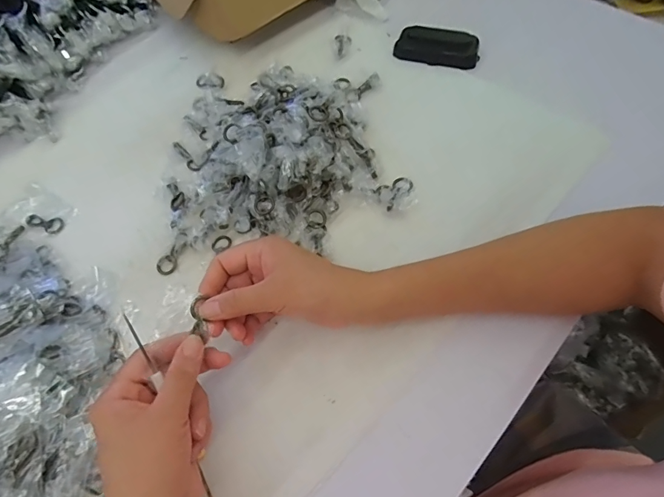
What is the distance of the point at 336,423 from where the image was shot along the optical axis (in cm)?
34.9

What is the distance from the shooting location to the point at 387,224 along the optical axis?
1.423ft

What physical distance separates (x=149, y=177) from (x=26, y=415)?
282 mm

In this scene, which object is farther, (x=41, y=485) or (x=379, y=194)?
(x=379, y=194)

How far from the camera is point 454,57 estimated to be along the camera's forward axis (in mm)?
517

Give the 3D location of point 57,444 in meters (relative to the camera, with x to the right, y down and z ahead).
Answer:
(-0.239, 0.171, 0.345)

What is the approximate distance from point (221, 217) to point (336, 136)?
0.161 meters

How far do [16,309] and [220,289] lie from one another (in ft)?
0.707

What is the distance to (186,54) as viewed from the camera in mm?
596

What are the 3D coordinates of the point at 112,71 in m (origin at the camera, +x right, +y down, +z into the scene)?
(-0.331, -0.267, 0.604)

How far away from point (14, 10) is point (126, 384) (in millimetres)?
616

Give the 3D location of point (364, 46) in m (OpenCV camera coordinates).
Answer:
(0.045, -0.280, 0.559)

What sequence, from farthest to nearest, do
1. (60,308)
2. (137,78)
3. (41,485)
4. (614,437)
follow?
(137,78) > (614,437) > (60,308) > (41,485)

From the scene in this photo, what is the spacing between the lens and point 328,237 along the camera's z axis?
1.416ft

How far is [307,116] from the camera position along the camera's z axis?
443 mm

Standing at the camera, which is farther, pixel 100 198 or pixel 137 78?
pixel 137 78

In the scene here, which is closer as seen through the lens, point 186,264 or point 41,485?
point 41,485

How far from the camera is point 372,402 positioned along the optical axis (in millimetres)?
351

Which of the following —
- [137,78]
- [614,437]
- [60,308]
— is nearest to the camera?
[60,308]

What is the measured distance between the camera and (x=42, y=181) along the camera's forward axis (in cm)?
52.0

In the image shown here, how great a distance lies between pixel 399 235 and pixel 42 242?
1.375ft

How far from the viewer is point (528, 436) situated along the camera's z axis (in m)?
0.459

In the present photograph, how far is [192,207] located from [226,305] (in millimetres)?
173
